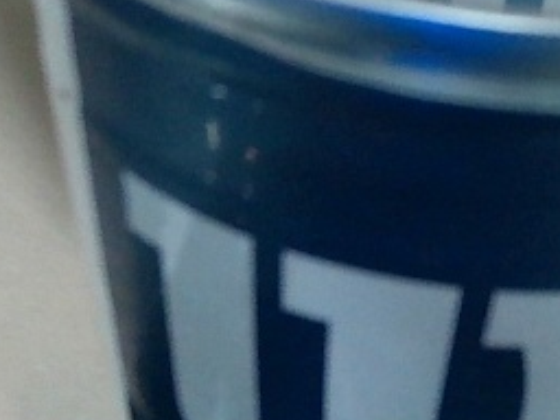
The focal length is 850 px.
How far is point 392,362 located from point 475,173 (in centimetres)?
1.9

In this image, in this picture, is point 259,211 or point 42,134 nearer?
point 259,211

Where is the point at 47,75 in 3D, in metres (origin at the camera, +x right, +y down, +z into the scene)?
(-0.036, -0.021, 0.140)

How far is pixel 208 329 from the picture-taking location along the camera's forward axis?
0.255ft

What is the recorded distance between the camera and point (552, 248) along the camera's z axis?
69 millimetres

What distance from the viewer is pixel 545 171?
2.55 inches

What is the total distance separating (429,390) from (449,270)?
0.041ft

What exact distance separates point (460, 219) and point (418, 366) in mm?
15

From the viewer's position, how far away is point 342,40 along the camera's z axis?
0.065m

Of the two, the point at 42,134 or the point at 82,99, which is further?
the point at 42,134

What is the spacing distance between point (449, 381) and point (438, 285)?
0.033 feet

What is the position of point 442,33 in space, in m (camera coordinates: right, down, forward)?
(0.014, -0.015, 0.070)

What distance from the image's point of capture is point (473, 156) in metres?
0.062

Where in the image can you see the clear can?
(456, 173)

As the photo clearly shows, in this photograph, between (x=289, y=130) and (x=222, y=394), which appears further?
(x=222, y=394)

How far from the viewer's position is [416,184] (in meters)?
0.063

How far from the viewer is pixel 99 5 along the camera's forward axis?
0.238 feet

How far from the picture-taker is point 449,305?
0.069 meters
